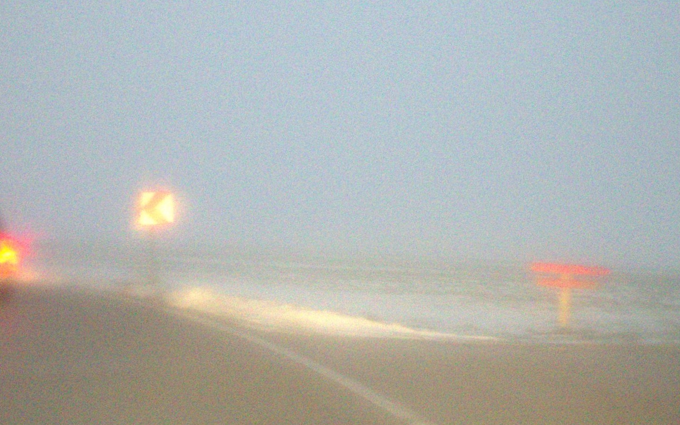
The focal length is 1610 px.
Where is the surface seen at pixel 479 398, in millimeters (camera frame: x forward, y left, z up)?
(12426, -1075, -1429)

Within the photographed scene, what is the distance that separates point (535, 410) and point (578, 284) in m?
10.2

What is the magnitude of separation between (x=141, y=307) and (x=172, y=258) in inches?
34.6

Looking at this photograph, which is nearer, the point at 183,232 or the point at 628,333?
the point at 628,333

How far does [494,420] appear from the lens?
1132 cm

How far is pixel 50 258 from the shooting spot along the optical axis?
2191 centimetres

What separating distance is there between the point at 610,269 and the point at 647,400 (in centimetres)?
968

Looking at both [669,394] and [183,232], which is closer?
[669,394]

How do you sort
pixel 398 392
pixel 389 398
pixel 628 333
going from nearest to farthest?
pixel 389 398, pixel 398 392, pixel 628 333

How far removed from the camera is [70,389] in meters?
13.3

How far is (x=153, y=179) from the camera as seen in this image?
25.0 metres

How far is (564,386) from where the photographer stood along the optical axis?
13.3 meters

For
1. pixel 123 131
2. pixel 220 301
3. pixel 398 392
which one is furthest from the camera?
pixel 123 131

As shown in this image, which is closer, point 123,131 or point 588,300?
point 588,300

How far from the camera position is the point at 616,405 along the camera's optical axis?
11919 mm

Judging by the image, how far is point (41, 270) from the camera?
21783 mm

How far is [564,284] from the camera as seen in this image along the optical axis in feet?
72.2

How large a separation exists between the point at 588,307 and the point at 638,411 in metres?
10.3

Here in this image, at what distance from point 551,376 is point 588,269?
8.19 meters

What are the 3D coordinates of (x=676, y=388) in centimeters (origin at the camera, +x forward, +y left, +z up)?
(1346, -282, -146)

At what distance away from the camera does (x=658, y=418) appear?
11364 millimetres

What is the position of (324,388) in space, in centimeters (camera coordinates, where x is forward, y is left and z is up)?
(1322, 13, -144)

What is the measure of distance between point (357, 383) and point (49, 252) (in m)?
9.38
